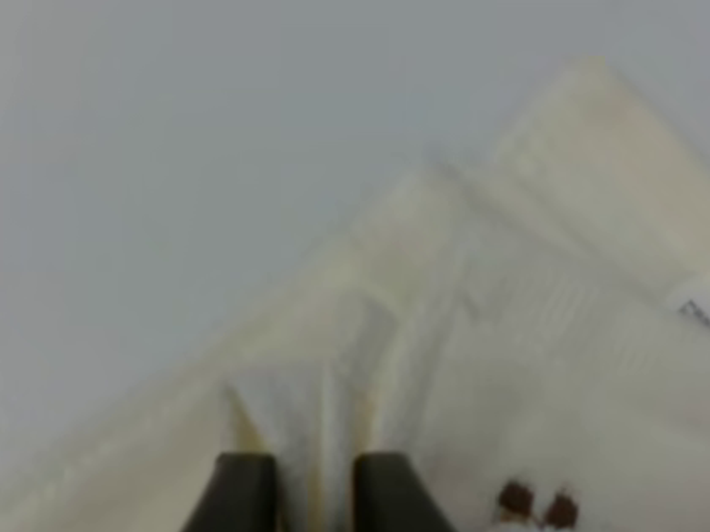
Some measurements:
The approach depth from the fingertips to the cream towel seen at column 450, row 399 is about 40 mm.
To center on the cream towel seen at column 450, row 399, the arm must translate right.
